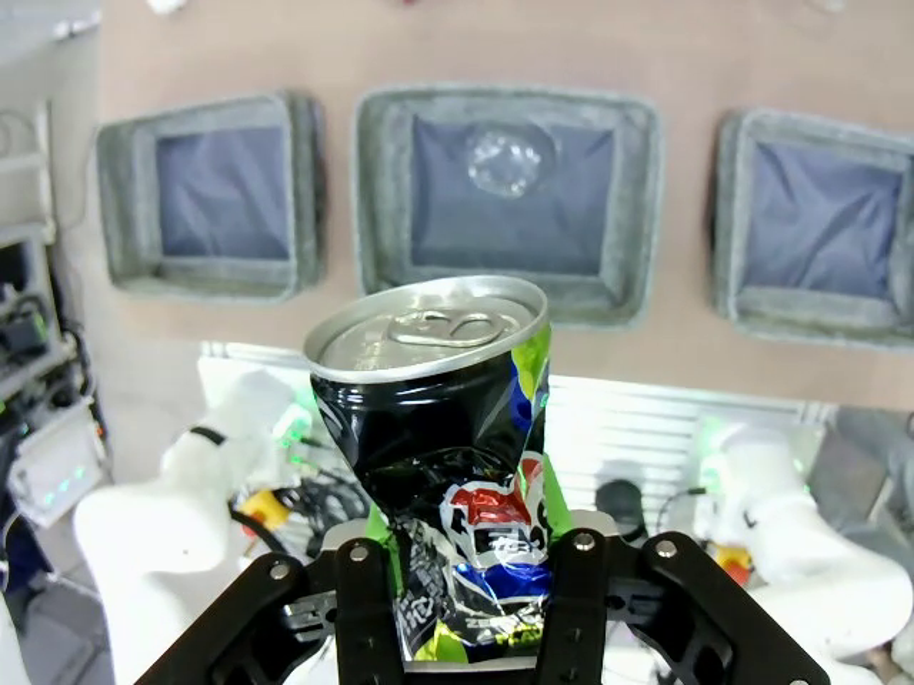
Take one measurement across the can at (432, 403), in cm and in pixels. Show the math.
Actual span ≈ 5.3 cm
Endpoints: (328, 427), (546, 379)
Apparent span = √((546 - 328)² + (427 - 379)²) = 223 px
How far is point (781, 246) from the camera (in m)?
0.483
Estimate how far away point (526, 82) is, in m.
0.478
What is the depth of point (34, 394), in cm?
178.4
